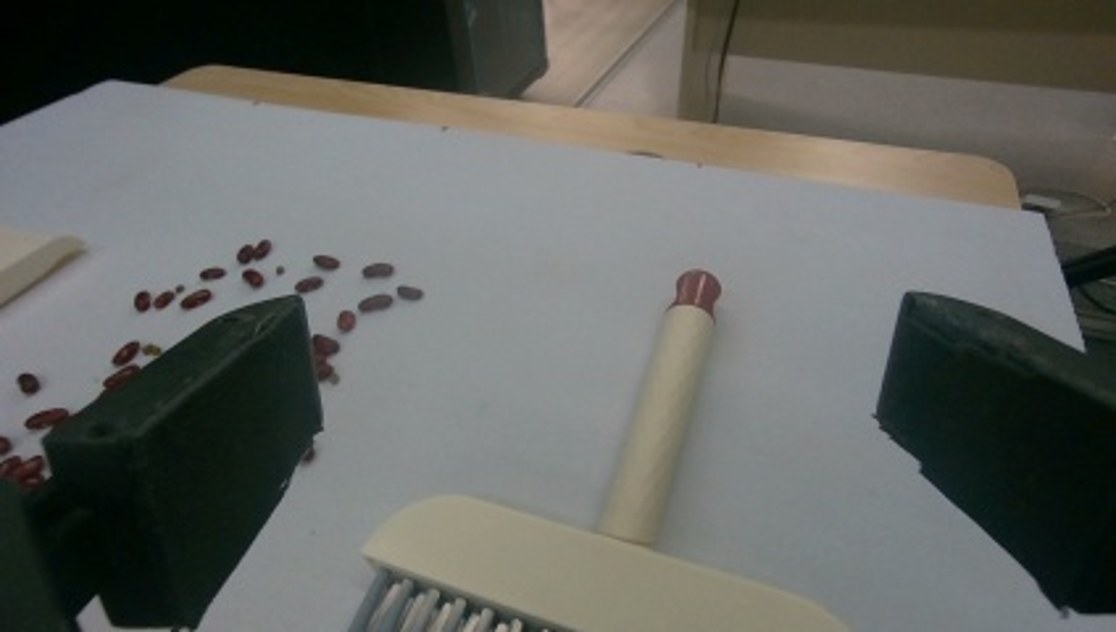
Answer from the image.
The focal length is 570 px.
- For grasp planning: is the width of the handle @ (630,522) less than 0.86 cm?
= No
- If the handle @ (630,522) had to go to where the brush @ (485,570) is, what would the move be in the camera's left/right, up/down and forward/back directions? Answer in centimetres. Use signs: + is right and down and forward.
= [-4.8, 1.0, -1.5]
